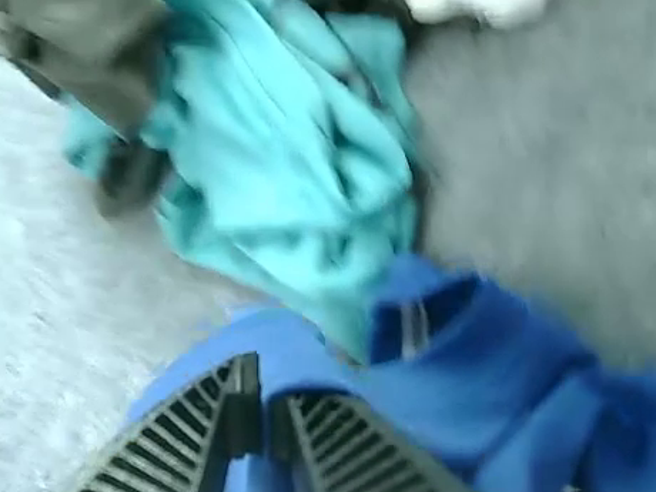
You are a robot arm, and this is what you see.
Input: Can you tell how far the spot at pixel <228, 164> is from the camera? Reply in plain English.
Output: From the viewpoint of this photo, the spot at pixel <228, 164> is 0.292 m away.
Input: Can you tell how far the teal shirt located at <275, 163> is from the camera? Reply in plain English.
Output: From the viewpoint of this photo, the teal shirt located at <275, 163> is 0.279 m away.
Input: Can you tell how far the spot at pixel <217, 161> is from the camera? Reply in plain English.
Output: From the viewpoint of this photo, the spot at pixel <217, 161> is 0.295 m away.
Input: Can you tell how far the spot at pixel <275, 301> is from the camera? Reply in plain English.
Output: From the viewpoint of this photo, the spot at pixel <275, 301> is 0.301 m away.
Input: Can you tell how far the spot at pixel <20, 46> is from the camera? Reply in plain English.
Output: From the viewpoint of this photo, the spot at pixel <20, 46> is 0.287 m away.
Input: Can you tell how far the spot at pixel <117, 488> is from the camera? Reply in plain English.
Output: From the viewpoint of this photo, the spot at pixel <117, 488> is 0.090 m away.
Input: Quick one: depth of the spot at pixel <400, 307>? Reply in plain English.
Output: The spot at pixel <400, 307> has a depth from the camera of 0.242 m.
